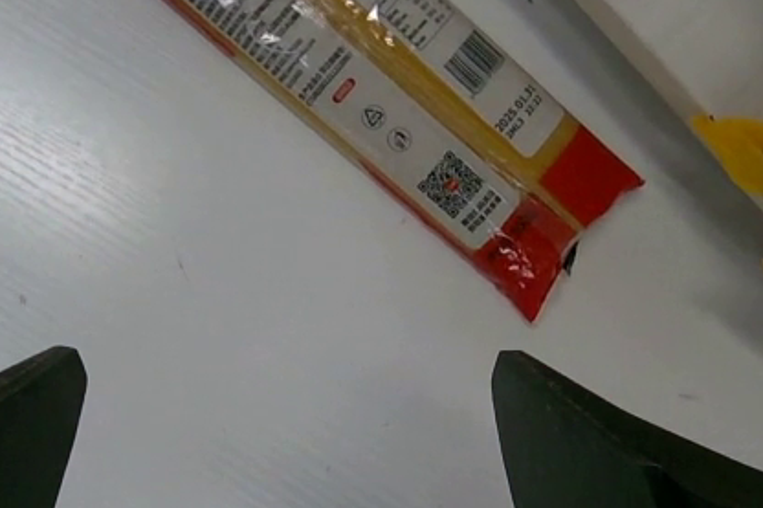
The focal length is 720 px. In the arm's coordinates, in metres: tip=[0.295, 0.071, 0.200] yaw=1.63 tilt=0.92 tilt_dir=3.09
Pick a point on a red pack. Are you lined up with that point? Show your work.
Red pack: at (343, 66)
Spot straight below the gripper: (245, 330)
Gap right in the image: about 0.042 m
Gap up in the image: about 0.118 m
Image right, in the arm's axes = (cos(yaw), sin(yaw)) = (cos(1.63), sin(1.63)) = (-0.059, 0.998)
Image up, in the arm's axes = (-sin(yaw), cos(yaw)) = (-0.998, -0.059)
Move = gap right * image right + gap up * image up = 0.042 * (-0.059, 0.998) + 0.118 * (-0.998, -0.059) = (-0.120, 0.035) m
Target = tip + move = (0.295, 0.071) + (-0.120, 0.035) = (0.175, 0.106) m
Distance to move = sqrt((-0.120)^2 + 0.035^2) = 0.125 m
Lined up (within 0.02 m)? 0.125 >= 0.02, so no
